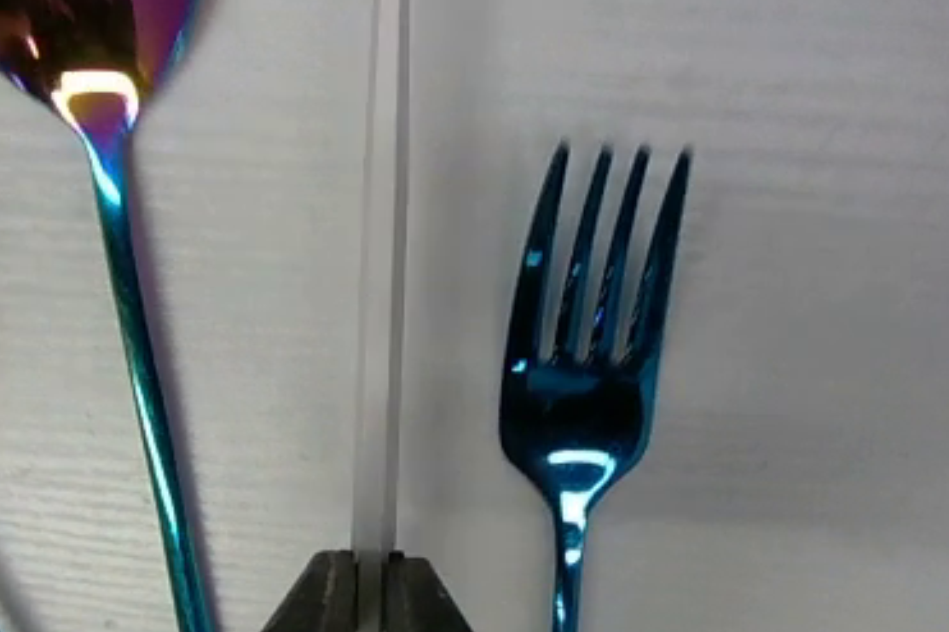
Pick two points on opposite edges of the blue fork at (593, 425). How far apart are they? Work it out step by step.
Physical span ≈ 2.4 cm
Opposite edges: (499, 412), (648, 434)
Span in pixels = √((648 − 499)² + (434 − 412)²) = 151 px
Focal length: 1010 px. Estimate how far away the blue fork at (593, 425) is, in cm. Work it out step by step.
Depth = focal length × physical span / span in pixels = 1010 × 2.4 / 151 = 16.1 cm
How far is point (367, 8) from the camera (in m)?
0.14
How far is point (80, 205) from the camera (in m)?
0.15
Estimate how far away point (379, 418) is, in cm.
15.8
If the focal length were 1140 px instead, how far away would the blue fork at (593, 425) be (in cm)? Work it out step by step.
Depth = focal length × physical span / span in pixels = 1140 × 2.4 / 151 = 18.1 cm
